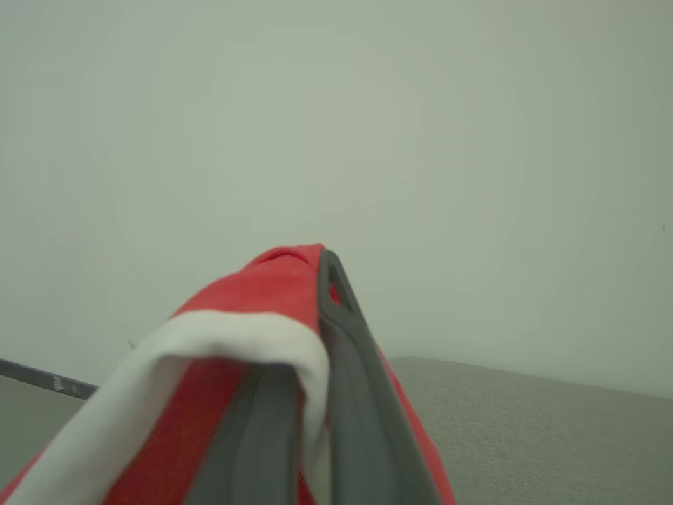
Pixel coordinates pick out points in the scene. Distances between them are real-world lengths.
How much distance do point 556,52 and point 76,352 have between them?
0.974 meters

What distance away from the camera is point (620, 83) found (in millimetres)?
459

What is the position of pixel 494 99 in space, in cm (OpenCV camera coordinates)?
(20.1, -19.5, 47.7)

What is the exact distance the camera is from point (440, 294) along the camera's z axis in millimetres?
546

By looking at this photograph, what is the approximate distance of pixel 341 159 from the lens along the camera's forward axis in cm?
51.4

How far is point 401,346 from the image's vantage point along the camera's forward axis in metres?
0.577

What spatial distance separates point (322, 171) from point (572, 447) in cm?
44.7

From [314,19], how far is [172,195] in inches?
12.87

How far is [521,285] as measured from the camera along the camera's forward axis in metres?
0.529

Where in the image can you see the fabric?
(241, 301)

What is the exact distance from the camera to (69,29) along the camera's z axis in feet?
1.590

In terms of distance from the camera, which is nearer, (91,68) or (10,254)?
(91,68)

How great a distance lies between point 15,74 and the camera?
51.1 centimetres

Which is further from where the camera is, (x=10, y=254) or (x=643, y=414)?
(x=10, y=254)

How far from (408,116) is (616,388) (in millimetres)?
527

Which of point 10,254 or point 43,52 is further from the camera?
point 10,254

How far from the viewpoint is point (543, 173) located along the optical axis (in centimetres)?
49.3

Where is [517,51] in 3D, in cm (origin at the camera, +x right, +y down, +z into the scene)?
(21.9, -24.3, 45.4)
